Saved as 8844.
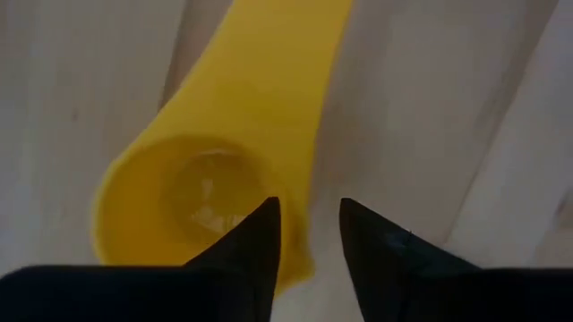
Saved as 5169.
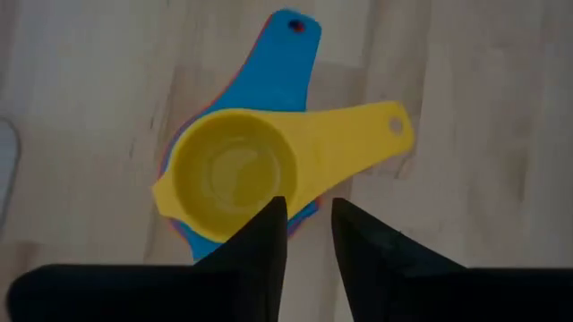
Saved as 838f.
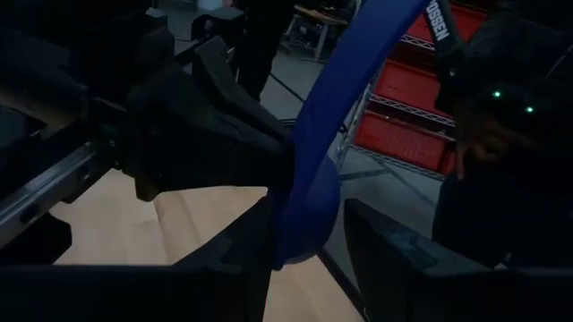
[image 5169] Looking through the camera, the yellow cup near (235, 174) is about 0.165 m away.
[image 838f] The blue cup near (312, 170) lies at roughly 0.105 m from the camera.
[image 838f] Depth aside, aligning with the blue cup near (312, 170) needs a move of 0.001 m left and 0.017 m up.
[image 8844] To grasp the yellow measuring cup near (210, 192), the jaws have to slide left.
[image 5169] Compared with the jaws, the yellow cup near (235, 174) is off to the left.
